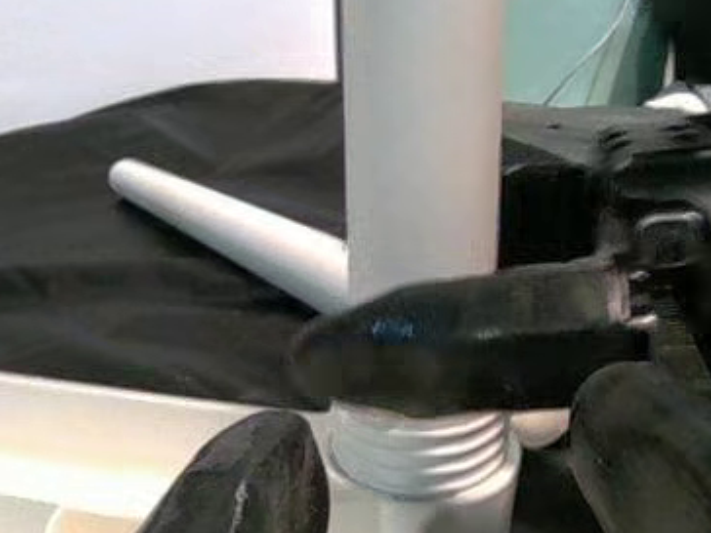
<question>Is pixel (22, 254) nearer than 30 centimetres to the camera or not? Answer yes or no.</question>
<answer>no</answer>
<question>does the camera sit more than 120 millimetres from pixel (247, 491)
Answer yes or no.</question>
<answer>no</answer>
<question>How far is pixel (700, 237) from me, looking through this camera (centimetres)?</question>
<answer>around 16.0 centimetres</answer>
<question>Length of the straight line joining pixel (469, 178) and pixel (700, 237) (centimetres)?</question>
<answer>around 4.8 centimetres</answer>
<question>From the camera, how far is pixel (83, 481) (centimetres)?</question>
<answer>around 21.9 centimetres</answer>
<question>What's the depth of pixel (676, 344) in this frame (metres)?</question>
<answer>around 0.152 metres</answer>
